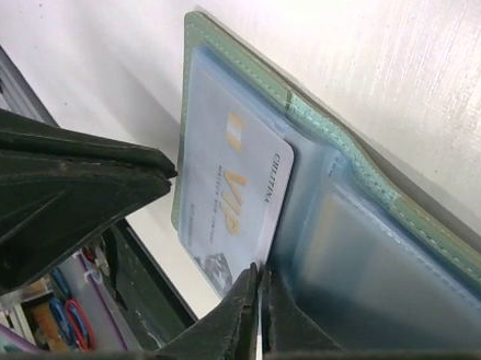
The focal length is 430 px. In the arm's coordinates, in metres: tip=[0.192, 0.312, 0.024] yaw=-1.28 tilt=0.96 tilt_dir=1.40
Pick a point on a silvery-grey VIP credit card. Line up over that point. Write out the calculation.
Silvery-grey VIP credit card: pixel (238, 159)
Where the gripper would land: (285, 267)
Offset right in the image ≈ -0.013 m
Offset up in the image ≈ 0.039 m
Image right, in the arm's axes = (cos(yaw), sin(yaw)) = (cos(-1.28), sin(-1.28)) = (0.287, -0.958)
Image up, in the arm's axes = (-sin(yaw), cos(yaw)) = (0.958, 0.287)
Move = offset right × image right + offset up × image up = -0.013 × (0.287, -0.958) + 0.039 × (0.958, 0.287) = (0.034, 0.024) m
Goal = tip + move = (0.192, 0.312) + (0.034, 0.024) = (0.226, 0.336) m
Distance to move = √(0.034² + 0.024²) = 0.042 m
Lined up before the move (within 0.02 m)? 0.042 ≥ 0.02, so no
